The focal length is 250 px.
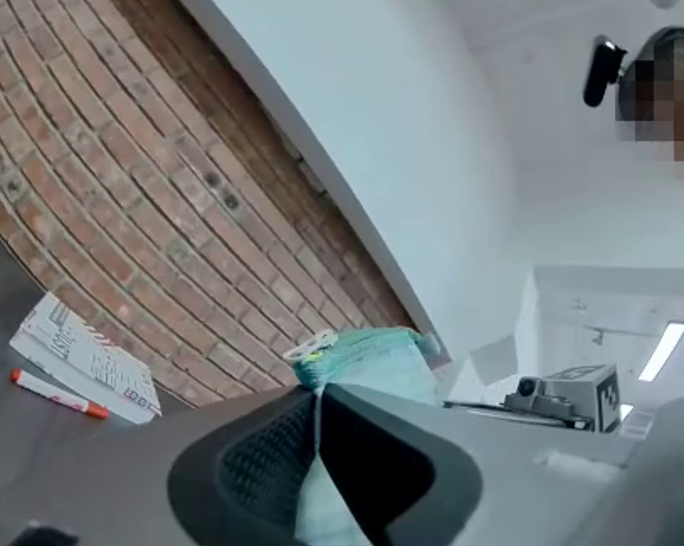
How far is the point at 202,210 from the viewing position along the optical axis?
53.4cm

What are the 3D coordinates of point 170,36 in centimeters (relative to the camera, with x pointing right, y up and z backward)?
(-42.8, 60.8, -40.6)

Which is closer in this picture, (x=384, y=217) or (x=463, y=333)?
(x=384, y=217)

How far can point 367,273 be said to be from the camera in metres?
0.897

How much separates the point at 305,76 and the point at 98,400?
786mm

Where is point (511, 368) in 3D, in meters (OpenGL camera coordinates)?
(0.884, -0.503, -1.176)

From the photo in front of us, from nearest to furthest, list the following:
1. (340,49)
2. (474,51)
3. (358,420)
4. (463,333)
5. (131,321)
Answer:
(358,420) → (131,321) → (340,49) → (463,333) → (474,51)

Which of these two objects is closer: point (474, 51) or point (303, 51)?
point (303, 51)

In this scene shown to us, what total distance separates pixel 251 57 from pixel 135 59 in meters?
0.293

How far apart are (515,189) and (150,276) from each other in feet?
7.412

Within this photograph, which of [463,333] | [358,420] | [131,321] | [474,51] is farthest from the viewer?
[474,51]

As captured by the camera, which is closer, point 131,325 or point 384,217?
point 131,325

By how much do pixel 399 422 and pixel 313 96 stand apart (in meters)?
0.686

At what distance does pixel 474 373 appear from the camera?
3.754 feet

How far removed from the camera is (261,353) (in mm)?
659

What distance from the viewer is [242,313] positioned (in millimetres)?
618

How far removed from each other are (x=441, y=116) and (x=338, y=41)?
1.862 feet

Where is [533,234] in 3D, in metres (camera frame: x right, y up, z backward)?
(1.216, 0.226, -1.413)

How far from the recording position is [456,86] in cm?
107.2

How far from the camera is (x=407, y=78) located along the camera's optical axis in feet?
2.607

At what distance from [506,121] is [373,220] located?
1731mm

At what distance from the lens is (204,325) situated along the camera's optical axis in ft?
1.823

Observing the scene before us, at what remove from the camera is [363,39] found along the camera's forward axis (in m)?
0.647
